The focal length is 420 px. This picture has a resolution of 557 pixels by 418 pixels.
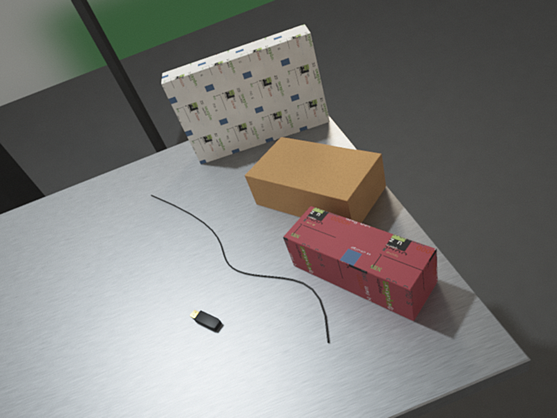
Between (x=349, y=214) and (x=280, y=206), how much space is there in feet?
0.48

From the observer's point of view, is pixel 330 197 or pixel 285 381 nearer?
pixel 285 381

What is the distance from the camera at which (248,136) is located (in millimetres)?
930

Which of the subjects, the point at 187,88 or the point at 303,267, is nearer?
the point at 303,267

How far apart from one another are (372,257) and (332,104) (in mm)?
2393

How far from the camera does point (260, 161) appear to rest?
2.536ft

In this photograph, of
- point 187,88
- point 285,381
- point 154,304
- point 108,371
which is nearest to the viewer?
point 285,381

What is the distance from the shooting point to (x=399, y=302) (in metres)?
0.54

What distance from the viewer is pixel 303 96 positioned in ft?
2.92

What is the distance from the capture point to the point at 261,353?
0.57 m

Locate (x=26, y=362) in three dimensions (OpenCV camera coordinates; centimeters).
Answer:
(-39.9, 24.3, 67.2)

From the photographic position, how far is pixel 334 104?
2801 millimetres

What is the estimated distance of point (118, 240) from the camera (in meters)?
0.84

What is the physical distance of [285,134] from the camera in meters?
0.94

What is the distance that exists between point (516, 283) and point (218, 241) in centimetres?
127.3

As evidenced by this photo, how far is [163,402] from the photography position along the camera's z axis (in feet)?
1.83

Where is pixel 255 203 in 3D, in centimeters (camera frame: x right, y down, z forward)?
(-4.4, -1.1, 80.6)

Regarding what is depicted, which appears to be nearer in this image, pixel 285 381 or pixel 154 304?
pixel 285 381

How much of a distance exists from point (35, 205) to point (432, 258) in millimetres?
926

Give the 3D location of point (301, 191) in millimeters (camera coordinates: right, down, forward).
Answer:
(38, -28, 688)

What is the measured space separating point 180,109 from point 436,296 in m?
0.60

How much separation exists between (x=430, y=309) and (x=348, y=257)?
0.12 meters

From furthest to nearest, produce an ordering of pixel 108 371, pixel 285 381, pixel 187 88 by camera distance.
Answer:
pixel 187 88
pixel 108 371
pixel 285 381
